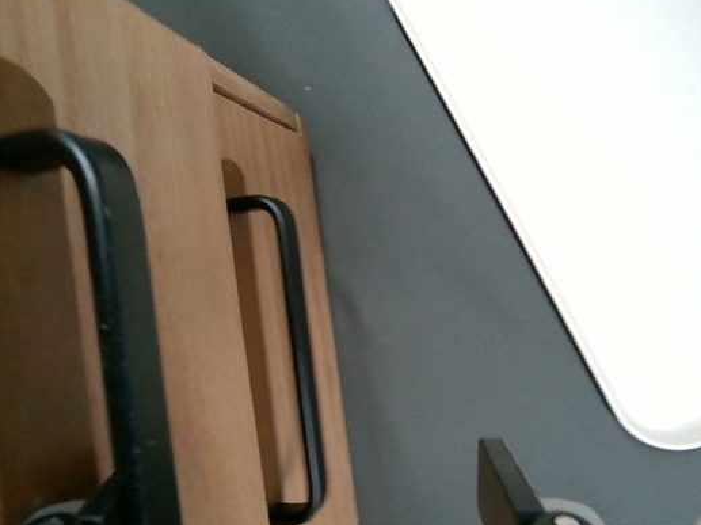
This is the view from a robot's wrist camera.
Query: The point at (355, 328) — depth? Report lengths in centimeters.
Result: around 40.1 cm
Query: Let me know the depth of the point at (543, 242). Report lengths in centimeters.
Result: around 35.2 cm
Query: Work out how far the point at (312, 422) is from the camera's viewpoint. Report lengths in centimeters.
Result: around 26.5 cm
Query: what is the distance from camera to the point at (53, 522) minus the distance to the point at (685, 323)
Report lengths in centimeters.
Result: around -22.9 cm
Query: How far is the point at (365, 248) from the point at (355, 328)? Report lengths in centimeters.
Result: around 6.2 cm
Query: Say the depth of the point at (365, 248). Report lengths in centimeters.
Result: around 39.5 cm
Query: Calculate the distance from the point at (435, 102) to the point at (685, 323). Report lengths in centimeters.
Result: around 21.9 cm
